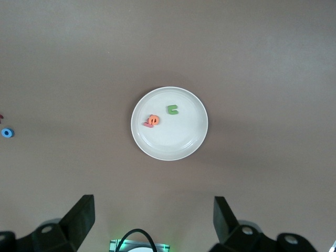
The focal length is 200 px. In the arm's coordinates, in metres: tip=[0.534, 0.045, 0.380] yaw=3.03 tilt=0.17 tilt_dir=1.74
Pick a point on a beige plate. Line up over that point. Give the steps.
Beige plate: pixel (173, 138)
Spot straight below the gripper: (156, 110)
Gap right in the image ≈ 0.043 m
Gap up in the image ≈ -0.082 m
Image right, in the arm's axes = (cos(yaw), sin(yaw)) = (cos(3.03), sin(3.03)) = (-0.994, 0.111)
Image up, in the arm's axes = (-sin(yaw), cos(yaw)) = (-0.111, -0.994)
Move = gap right × image right + gap up × image up = 0.043 × (-0.994, 0.111) + (-0.082) × (-0.111, -0.994) = (-0.034, 0.086) m
New position = tip + move = (0.534, 0.045) + (-0.034, 0.086) = (0.500, 0.131) m
Distance to move = √((-0.034)² + 0.086²) = 0.092 m
Lined up to begin with (within 0.02 m)? 0.092 ≥ 0.02, so no
